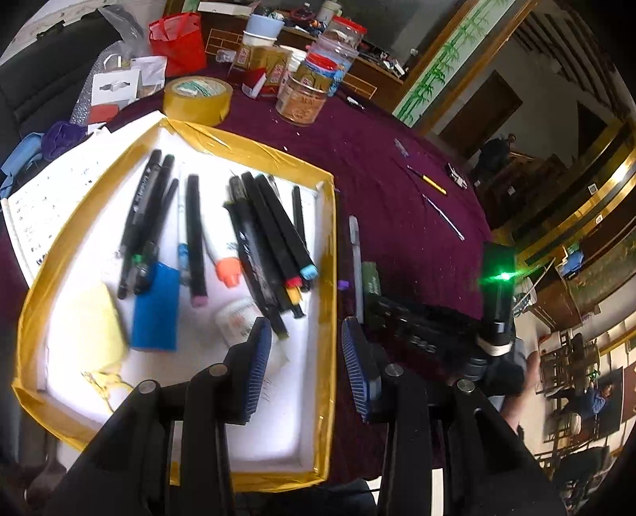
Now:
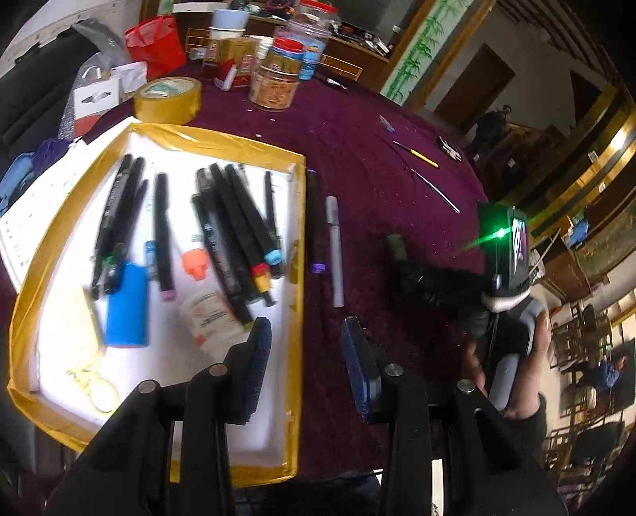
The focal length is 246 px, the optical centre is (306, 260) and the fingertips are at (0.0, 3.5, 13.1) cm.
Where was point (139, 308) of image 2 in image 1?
[170, 312]
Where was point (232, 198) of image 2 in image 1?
[265, 209]
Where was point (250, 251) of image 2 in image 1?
[285, 264]
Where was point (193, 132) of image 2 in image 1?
[225, 137]
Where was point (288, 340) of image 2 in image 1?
[317, 354]
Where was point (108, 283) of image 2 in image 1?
[138, 284]
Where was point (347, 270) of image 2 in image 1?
[366, 289]
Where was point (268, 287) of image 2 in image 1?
[298, 300]
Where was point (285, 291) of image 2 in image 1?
[313, 304]
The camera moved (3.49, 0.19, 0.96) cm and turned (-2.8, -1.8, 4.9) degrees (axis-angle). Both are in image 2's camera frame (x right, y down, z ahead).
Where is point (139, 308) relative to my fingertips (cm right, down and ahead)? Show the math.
Match in image 1: (170, 312)
Lens distortion: too large to triangulate
Estimated depth ~ 14.9 cm
Right of the camera ~ -12.3 cm
Down from the camera ~ 3.5 cm
From the fingertips = (right, down, depth) - fingertips = (-12.3, 3.5, 14.9) - (0.0, 3.5, 13.1) = (-12.3, 0.0, 1.8) cm
Between the fingers? no
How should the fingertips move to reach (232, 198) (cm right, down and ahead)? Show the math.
Match in image 1: (265, 209)
Lens distortion: too large to triangulate
Estimated depth ~ 22.1 cm
Right of the camera ~ -7.0 cm
Down from the camera ~ -5.9 cm
From the fingertips = (right, down, depth) - fingertips = (-7.0, -5.9, 22.1) - (0.0, 3.5, 13.1) = (-7.0, -9.4, 9.0) cm
Between the fingers? no
